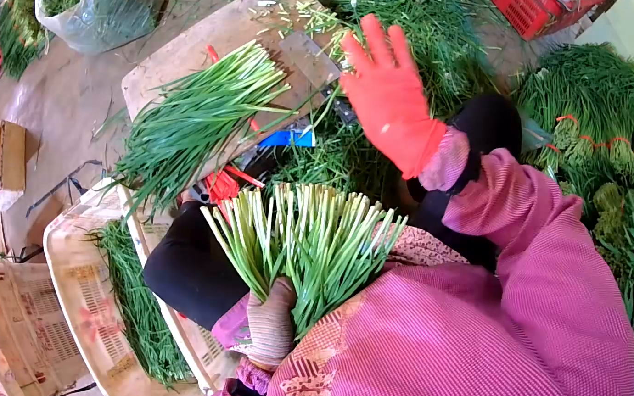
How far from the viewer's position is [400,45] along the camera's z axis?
0.29 m

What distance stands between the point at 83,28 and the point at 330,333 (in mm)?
1414

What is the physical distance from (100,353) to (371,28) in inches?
43.24

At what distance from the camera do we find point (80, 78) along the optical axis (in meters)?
1.05

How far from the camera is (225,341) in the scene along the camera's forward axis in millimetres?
465

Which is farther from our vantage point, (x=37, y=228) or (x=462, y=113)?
(x=37, y=228)

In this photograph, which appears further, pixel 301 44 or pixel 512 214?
pixel 301 44

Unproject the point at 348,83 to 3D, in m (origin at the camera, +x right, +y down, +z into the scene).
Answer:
(0.040, -0.136, 0.317)

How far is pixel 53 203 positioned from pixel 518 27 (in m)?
2.49

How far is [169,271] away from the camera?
18.85 inches

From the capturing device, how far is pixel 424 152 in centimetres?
27.8

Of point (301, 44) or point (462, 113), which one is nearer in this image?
point (462, 113)

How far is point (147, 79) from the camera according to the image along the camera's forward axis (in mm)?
641

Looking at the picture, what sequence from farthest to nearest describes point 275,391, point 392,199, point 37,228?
point 37,228 > point 392,199 > point 275,391

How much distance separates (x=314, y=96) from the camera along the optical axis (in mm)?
595

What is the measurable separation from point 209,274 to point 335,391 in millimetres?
344

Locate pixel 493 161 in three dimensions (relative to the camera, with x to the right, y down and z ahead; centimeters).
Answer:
(19.4, -3.7, 26.2)

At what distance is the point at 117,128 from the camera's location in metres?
1.01

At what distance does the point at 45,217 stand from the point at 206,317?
4.558 feet

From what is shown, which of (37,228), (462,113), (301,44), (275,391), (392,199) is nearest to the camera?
(275,391)

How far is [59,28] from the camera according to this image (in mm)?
688

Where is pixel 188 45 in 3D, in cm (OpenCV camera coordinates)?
(-34.9, -42.1, 63.4)

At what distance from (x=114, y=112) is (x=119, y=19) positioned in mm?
451
